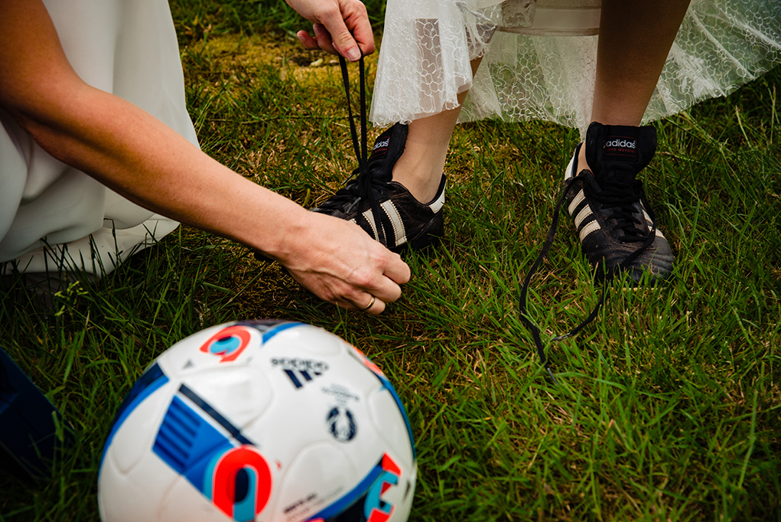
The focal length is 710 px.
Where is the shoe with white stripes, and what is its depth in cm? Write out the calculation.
Position in the image: (618, 203)
Opposite edges: (600, 124), (636, 282)
Size in pixels = √((636 - 600)² + (282 - 124)²) = 162 px
Actual size ≈ 17.2 cm
Distance = focal length × actual size / size in pixels = 710 × 17.2 / 162 = 75.4 cm
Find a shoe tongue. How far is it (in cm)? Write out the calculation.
Position in the image: (619, 151)
Opposite edges: (586, 155), (655, 145)
Size in pixels = √((655 - 586)² + (155 - 145)²) = 70 px
Actual size ≈ 7.4 cm
Distance = focal length × actual size / size in pixels = 710 × 7.4 / 70 = 75.1 cm
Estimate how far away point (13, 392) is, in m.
0.530
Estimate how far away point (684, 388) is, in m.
0.615
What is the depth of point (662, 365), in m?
0.634
